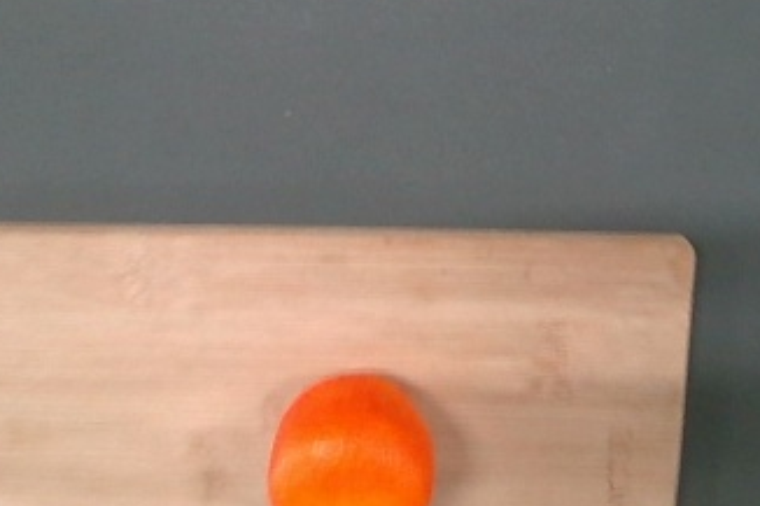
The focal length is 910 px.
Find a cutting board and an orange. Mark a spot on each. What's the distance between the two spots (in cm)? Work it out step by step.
Cutting board: pixel (136, 360), depth ~ 40.3 cm
Orange: pixel (353, 446), depth ~ 34.8 cm
Gap in the image plane ~ 10.4 cm
Depth gap = 40.3 - 34.8 = 5.5 cm
Straight-line distance = sqrt(gap in the image plane**2 + depth gap**2) = sqrt(10.4**2 + 5.5**2) = 11.8 cm
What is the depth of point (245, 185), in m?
0.392
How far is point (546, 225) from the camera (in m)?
0.389
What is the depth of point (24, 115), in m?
0.390
